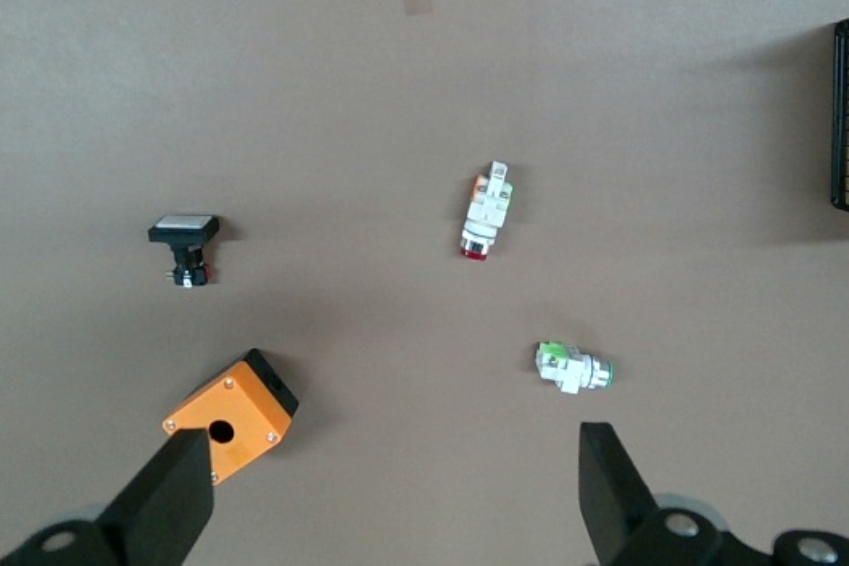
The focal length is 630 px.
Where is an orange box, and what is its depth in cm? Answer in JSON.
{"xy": [232, 416], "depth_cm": 51.3}
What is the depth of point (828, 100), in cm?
52.3
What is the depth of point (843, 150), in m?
0.525
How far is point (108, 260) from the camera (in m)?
0.562
